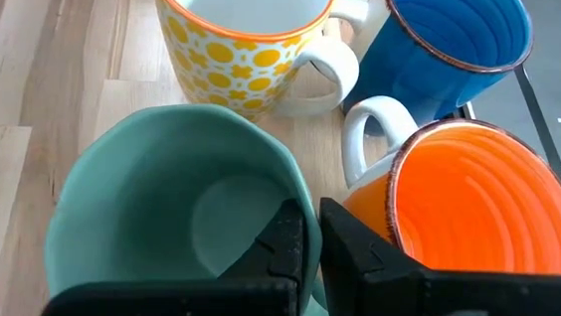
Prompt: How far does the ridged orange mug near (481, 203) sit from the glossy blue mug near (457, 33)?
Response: 11.6 cm

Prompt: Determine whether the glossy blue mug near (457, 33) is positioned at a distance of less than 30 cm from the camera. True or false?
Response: true

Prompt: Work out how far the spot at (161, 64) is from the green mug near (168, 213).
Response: 19.3 cm

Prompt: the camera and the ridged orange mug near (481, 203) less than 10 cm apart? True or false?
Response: false

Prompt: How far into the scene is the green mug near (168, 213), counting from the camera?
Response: 13.6 cm

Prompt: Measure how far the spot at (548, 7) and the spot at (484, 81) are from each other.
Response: 245.1 cm

